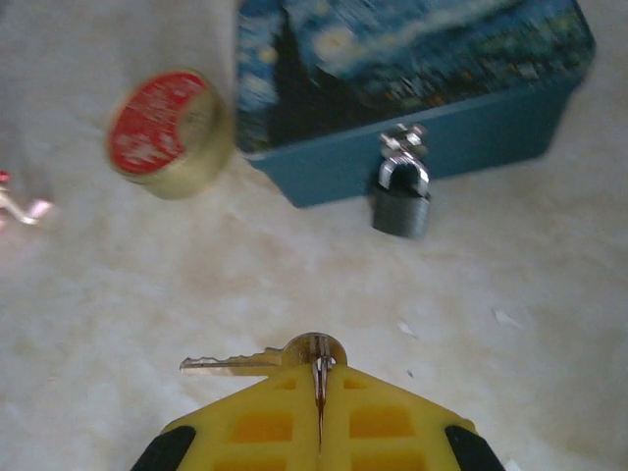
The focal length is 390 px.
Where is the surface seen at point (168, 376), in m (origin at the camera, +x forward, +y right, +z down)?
(0.258, -0.098, 0.092)

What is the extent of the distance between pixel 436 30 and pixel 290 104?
3.19 inches

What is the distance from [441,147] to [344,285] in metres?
0.098

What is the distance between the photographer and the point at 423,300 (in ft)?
0.732

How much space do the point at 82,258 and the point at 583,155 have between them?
14.50 inches

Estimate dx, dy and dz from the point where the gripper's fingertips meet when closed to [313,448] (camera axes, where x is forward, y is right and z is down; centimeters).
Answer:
(-3.5, -0.1, -0.3)

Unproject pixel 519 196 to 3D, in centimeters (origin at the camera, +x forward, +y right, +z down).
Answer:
(22.5, 12.1, -2.5)

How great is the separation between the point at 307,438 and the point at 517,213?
0.206 m

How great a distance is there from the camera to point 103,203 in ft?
1.096

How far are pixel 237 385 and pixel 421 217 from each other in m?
0.152

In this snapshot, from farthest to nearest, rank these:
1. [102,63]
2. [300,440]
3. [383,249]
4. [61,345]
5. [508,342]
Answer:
[102,63] > [61,345] > [383,249] > [508,342] > [300,440]

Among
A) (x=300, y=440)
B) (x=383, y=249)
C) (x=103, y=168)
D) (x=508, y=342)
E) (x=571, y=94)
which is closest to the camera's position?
(x=300, y=440)

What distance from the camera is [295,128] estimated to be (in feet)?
0.651

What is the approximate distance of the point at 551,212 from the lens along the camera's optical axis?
217 mm

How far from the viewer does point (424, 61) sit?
0.187 m

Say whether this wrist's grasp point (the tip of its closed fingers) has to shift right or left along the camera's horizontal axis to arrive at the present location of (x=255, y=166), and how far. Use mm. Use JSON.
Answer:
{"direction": "left", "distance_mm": 33}

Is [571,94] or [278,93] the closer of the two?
[571,94]

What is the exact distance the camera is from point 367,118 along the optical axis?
186mm

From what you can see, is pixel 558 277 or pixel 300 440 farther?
pixel 558 277

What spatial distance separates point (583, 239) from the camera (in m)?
0.207

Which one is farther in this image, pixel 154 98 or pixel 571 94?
pixel 154 98

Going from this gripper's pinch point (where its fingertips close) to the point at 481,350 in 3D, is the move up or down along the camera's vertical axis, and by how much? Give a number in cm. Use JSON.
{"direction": "down", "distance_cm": 2.4}

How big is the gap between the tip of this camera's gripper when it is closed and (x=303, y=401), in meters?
0.022

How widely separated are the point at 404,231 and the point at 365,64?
0.094 meters

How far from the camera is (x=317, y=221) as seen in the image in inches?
10.32

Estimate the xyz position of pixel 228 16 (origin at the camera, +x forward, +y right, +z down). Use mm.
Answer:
(365, -82, -213)

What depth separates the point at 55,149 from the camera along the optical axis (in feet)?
1.251
